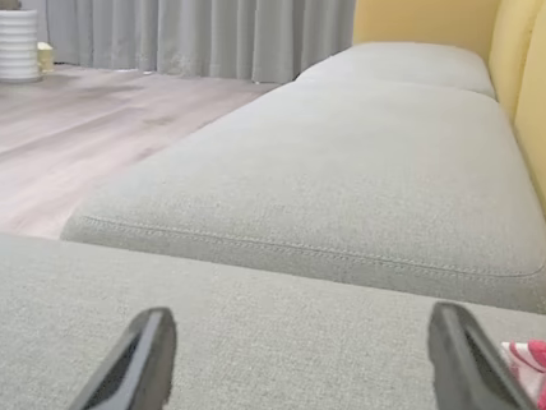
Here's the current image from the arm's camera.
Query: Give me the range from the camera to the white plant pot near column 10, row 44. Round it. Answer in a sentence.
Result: In camera coordinates, the white plant pot near column 10, row 44 has a depth of 3.5 meters.
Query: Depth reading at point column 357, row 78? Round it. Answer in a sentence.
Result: The camera is separated from point column 357, row 78 by 1.5 meters.
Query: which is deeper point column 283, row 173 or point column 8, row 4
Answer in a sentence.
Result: Comparing how far point column 283, row 173 and point column 8, row 4 are from the camera, the farther is point column 8, row 4.
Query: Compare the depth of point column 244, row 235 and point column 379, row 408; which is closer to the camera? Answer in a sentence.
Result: Checking point column 244, row 235 against point column 379, row 408, the one with less depth is point column 379, row 408.
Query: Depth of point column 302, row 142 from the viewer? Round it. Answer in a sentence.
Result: Point column 302, row 142 appears at a camera distance of 0.9 meters.
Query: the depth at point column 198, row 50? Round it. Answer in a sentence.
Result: From where the picture was taken, point column 198, row 50 is about 4.0 meters away.
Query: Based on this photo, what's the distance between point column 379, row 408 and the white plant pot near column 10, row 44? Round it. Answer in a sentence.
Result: distance from point column 379, row 408 to the white plant pot near column 10, row 44 is roughly 3.6 meters
